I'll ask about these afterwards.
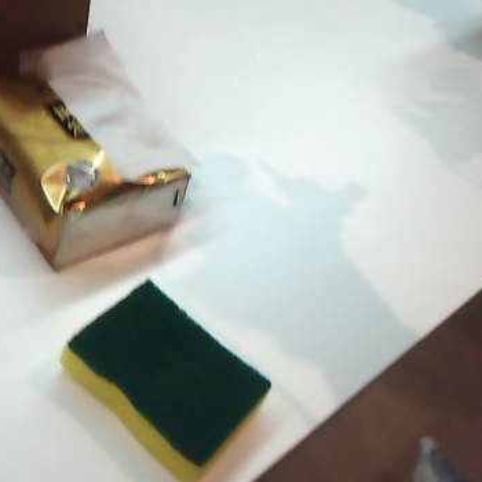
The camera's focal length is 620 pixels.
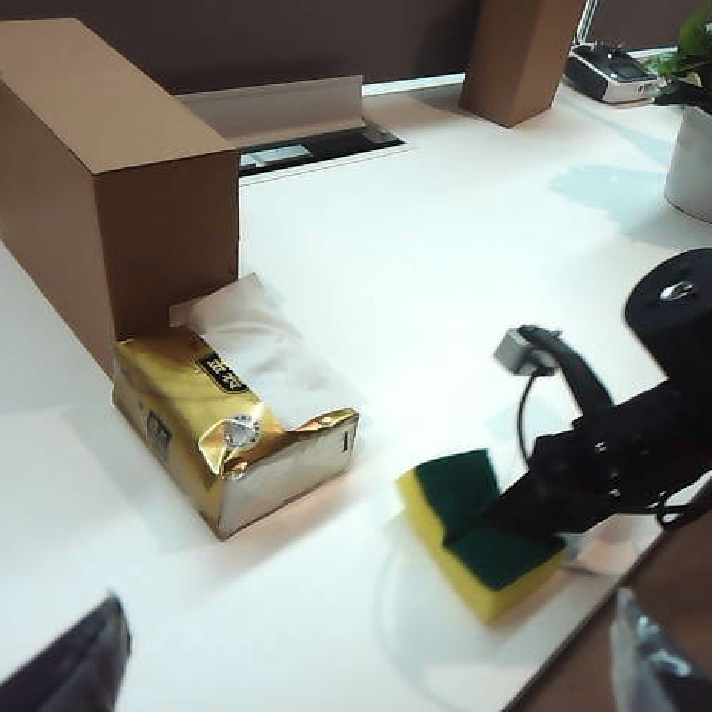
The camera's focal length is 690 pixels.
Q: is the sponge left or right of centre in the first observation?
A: Left.
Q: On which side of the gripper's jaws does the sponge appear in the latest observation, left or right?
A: Right.
